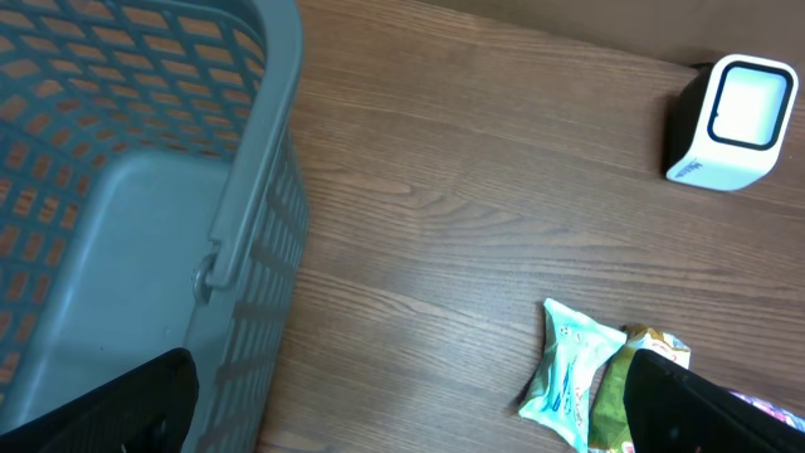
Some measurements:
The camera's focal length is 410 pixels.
To be in line with the pale green tissue packet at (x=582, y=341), the fingertips should slide 7.0 inches to the right.
Projected onto the approach axis, the distance from the fingertips to the pale green tissue packet comes to 9.6 inches.
